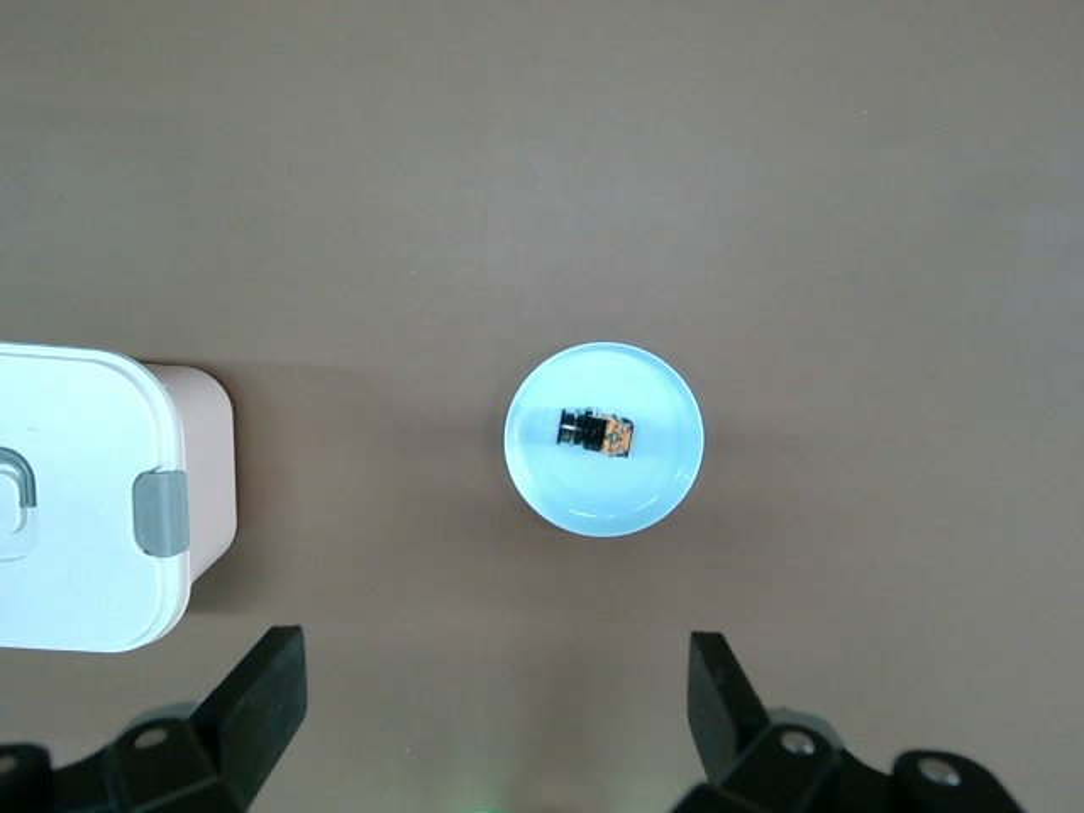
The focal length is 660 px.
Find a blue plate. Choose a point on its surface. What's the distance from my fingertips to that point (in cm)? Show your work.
Where the fingertips would meet: at (502, 647), depth ≈ 16.4 cm
Blue plate: at (588, 492), depth ≈ 64.0 cm
Ahead = object depth - fingertip depth = 64.0 - 16.4 = 47.6 cm
Right of the fingertips ≈ 5.2 cm
Down from the fingertips ≈ 2.1 cm
Straight-line distance = √(ahead² + right² + down²) = √(47.6² + 5.2² + 2.1²) = 47.9 cm
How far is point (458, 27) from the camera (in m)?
0.576
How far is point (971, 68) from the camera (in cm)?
56.7
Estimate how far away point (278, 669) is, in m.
0.133
